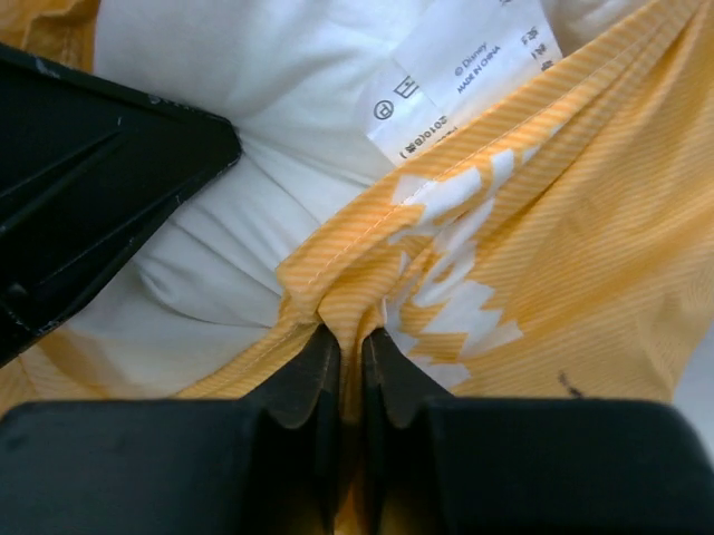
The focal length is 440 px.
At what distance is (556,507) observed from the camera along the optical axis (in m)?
0.03

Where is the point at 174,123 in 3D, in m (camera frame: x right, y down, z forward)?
(-0.047, -0.038, 0.114)

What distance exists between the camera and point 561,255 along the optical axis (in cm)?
14.1

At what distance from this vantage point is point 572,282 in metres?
0.14

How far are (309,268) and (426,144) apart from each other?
1.87 inches

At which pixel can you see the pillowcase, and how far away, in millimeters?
(558, 245), 139 millimeters

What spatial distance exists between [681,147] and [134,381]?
193 millimetres

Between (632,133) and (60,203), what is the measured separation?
150 mm

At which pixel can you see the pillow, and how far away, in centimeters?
(257, 89), 12.7 centimeters

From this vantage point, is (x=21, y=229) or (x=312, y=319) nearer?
(x=21, y=229)

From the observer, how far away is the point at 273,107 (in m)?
0.13

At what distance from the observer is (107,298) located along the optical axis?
0.483 feet

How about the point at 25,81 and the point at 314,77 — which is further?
the point at 314,77

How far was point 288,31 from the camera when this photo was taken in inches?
4.65

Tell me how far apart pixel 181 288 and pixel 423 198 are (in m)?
0.08

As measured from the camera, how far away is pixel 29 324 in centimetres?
9.2

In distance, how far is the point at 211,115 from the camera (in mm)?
126

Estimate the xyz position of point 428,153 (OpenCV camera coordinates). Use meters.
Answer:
(0.020, -0.031, 0.118)

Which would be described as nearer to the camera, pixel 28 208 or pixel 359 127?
pixel 28 208
